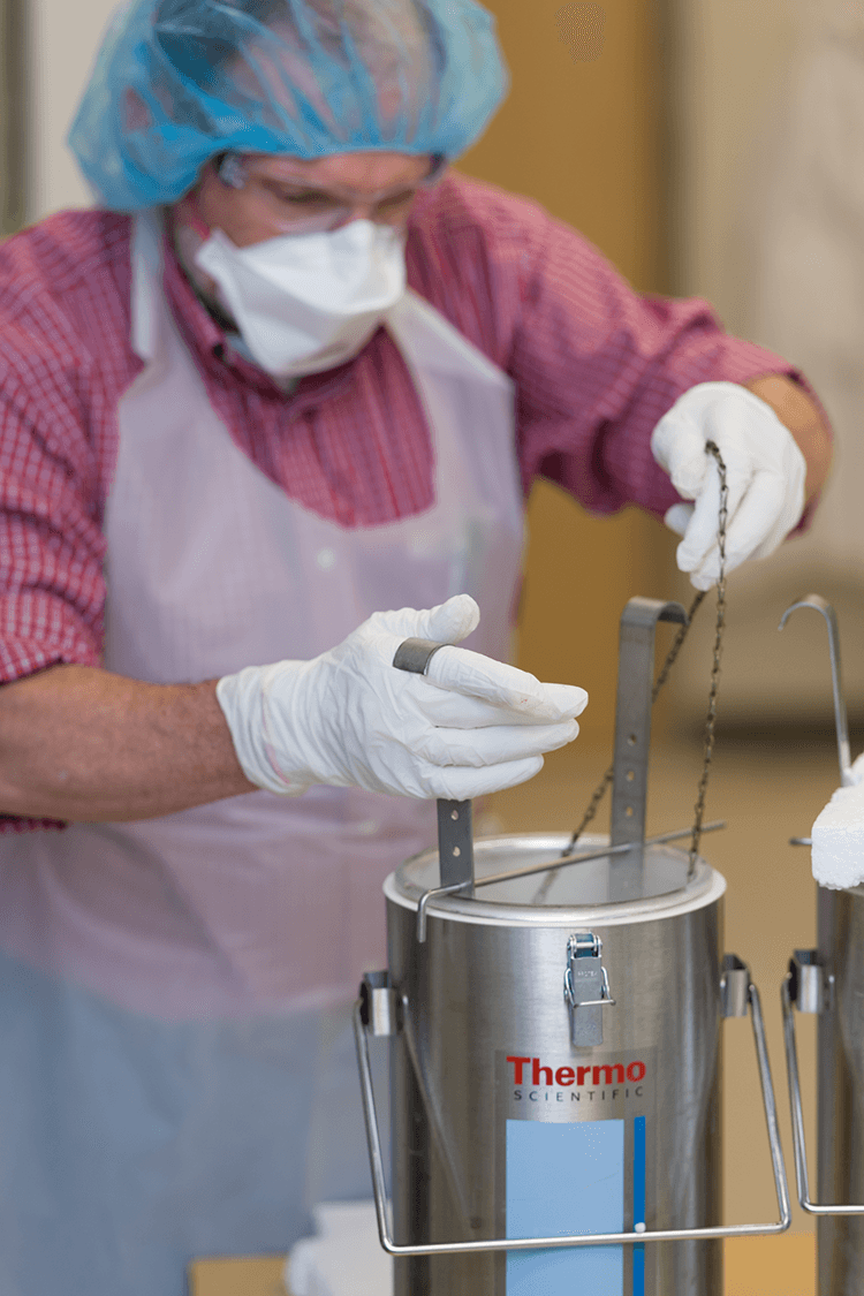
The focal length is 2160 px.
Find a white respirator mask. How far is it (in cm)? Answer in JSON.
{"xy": [309, 293], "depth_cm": 148.3}
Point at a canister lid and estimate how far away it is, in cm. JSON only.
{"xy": [563, 885], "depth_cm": 120.2}
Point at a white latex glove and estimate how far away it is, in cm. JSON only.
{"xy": [398, 713], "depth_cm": 119.6}
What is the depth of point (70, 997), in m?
1.597
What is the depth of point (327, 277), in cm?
148.5
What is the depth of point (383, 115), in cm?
144.9
